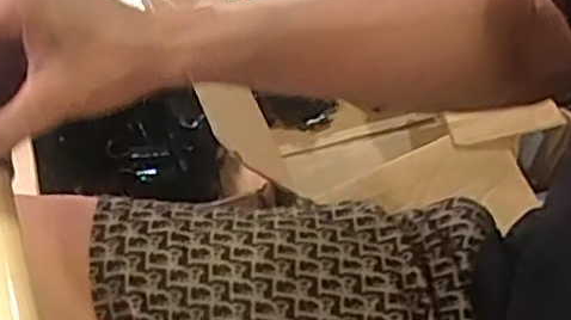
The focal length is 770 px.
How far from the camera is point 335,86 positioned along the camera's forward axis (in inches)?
18.08

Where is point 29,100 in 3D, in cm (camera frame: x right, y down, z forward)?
(-13.0, -3.0, 37.7)

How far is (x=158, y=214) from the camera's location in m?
0.503

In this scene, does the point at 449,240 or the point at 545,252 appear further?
the point at 449,240

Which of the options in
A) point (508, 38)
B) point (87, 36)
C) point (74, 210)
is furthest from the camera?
point (74, 210)

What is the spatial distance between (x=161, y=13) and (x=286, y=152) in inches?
26.21

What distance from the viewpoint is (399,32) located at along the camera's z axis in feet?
1.452

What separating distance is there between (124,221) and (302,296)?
12.2 cm

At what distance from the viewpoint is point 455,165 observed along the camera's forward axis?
0.919 metres

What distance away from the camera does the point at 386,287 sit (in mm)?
489

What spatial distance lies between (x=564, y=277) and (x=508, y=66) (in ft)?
0.426

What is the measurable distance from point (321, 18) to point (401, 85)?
61 mm

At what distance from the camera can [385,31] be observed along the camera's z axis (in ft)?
1.444

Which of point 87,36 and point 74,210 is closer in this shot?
point 87,36

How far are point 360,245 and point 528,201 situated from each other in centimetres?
51.1

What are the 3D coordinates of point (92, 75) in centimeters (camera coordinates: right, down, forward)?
(-9.8, -4.3, 38.3)

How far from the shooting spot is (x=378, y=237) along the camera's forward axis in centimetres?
51.4

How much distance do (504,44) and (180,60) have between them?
190 mm

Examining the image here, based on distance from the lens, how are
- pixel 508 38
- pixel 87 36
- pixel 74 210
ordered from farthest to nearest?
pixel 74 210 → pixel 508 38 → pixel 87 36

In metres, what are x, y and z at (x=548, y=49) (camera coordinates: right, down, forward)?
(0.150, -0.064, 0.465)

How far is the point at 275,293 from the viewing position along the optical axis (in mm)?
478

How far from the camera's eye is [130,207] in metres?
0.503
